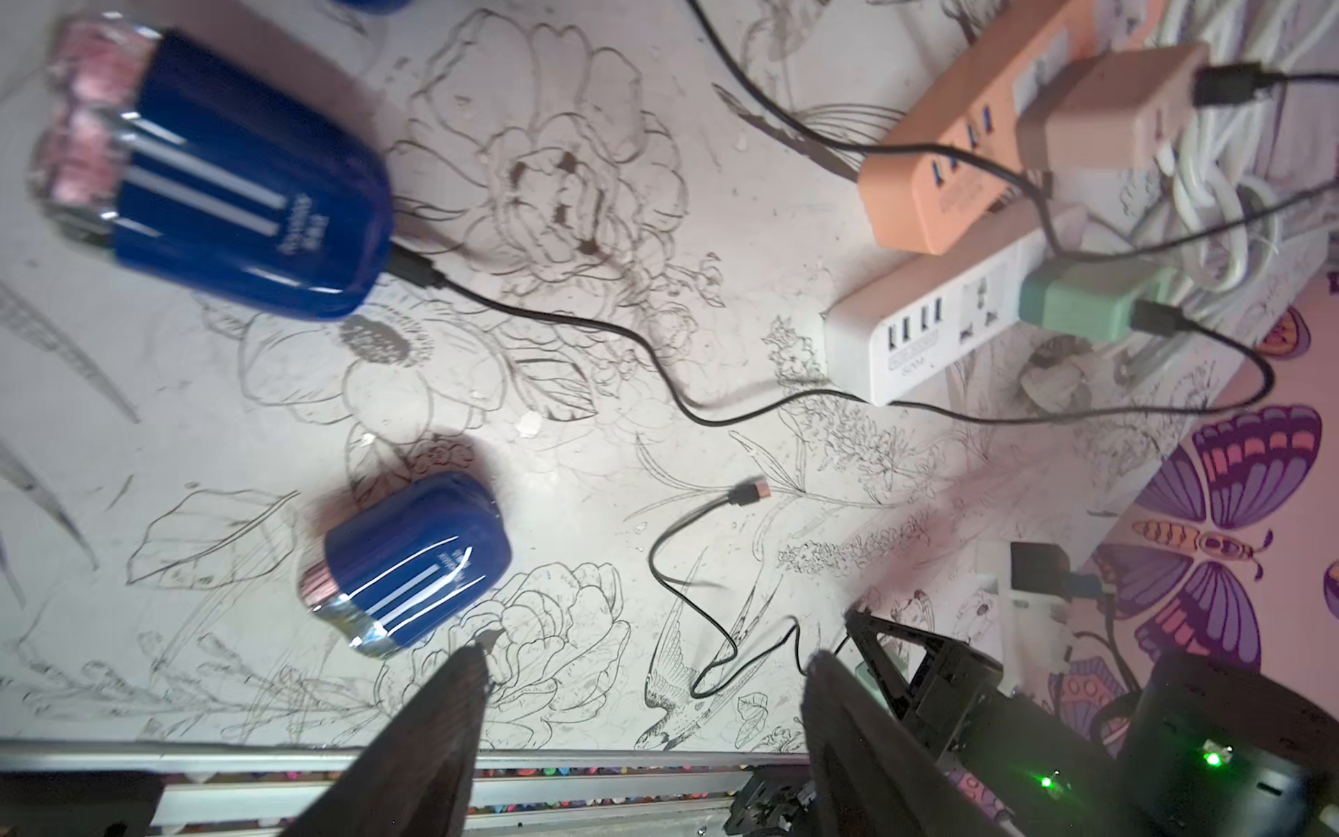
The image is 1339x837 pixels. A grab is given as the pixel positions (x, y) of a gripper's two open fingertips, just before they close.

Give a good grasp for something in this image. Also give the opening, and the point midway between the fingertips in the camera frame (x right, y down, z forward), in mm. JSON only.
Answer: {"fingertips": [[287, 518], [517, 556]], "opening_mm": 90, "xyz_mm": [-97, 51, 197]}

